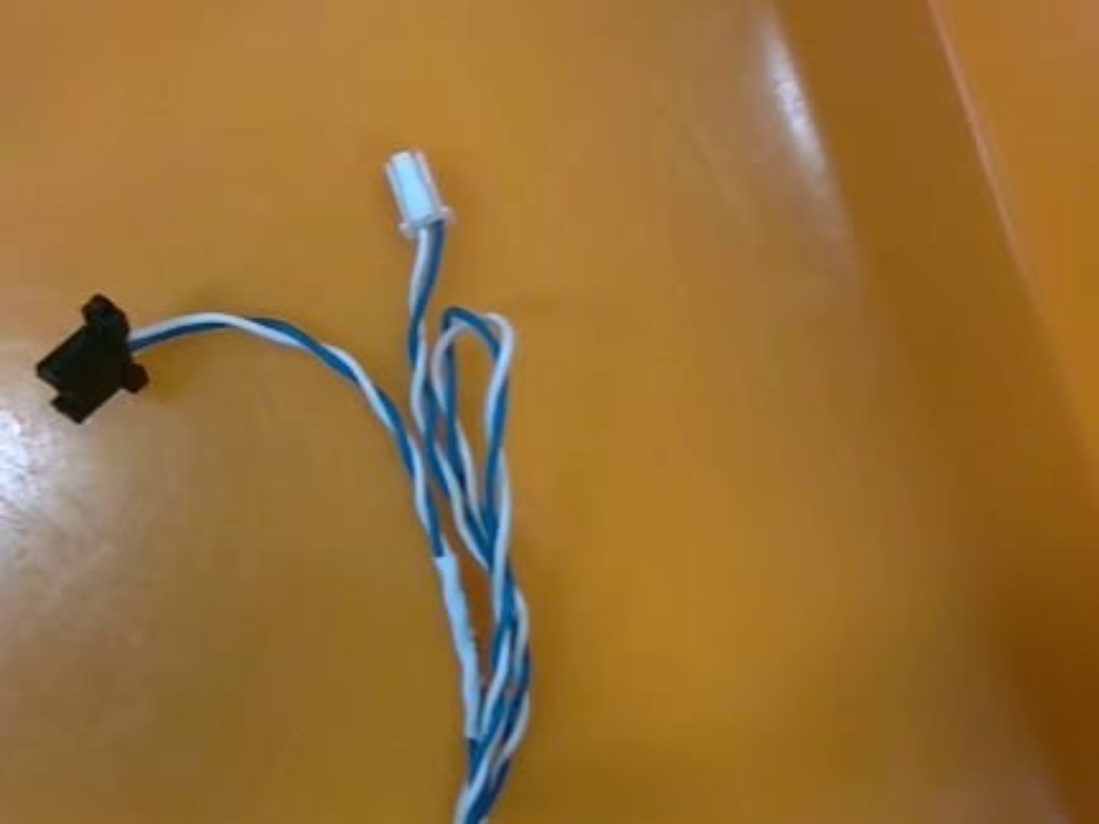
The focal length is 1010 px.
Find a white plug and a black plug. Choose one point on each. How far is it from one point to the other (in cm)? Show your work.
White plug: at (415, 199), depth: about 11.3 cm
Black plug: at (90, 359), depth: about 11.0 cm
Offset in the image plane: about 4.0 cm
Depth offset = 11.3 - 11.0 = 0.3 cm
Distance = sqrt(offset in the image plane^2 + depth offset^2) = sqrt(4.0^2 + 0.3^2) = 4.0 cm
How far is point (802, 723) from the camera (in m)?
0.127
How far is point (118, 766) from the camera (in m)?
0.128
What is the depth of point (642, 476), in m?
0.123
